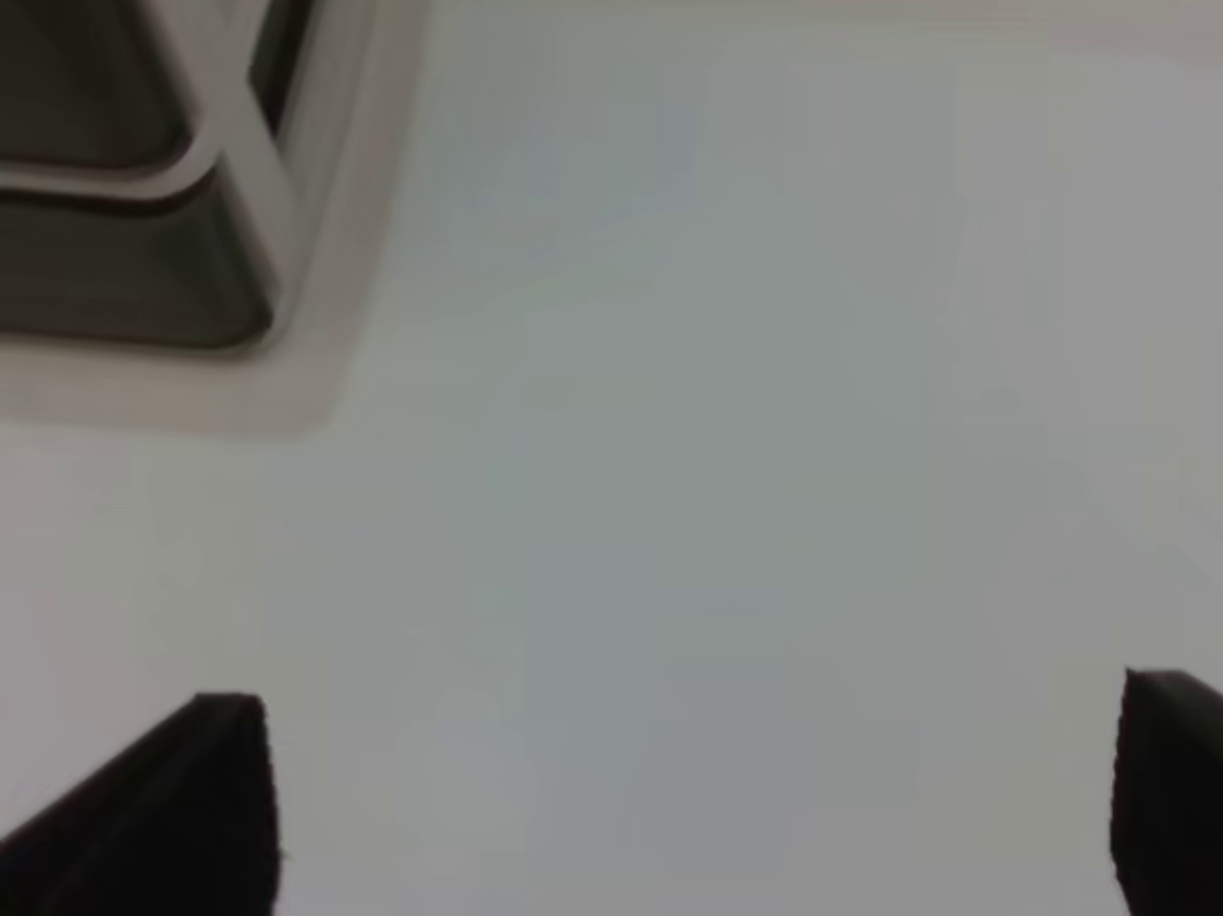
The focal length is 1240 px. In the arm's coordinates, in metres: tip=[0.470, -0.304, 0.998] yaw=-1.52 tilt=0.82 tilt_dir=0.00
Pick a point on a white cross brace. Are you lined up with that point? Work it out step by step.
White cross brace: at (215, 99)
Where the gripper would land if it went straight down: (589, 906)
Error right in the picture ≈ -0.106 m
Error up in the picture ≈ 0.198 m
Picture right, in the arm's axes = (cos(yaw), sin(yaw)) = (cos(-1.52), sin(-1.52)) = (0.051, -0.999)
Picture up, in the arm's axes = (-sin(yaw), cos(yaw)) = (0.999, 0.051)
Move = error right · picture right + error up · picture up = -0.106 · (0.051, -0.999) + 0.198 · (0.999, 0.051) = (0.192, 0.116) m
New position = tip + move = (0.470, -0.304) + (0.192, 0.116) = (0.662, -0.188) m
Length of the move = √(0.192² + 0.116²) = 0.224 m
Lined up (within 0.02 m)? 0.224 ≥ 0.02, so no
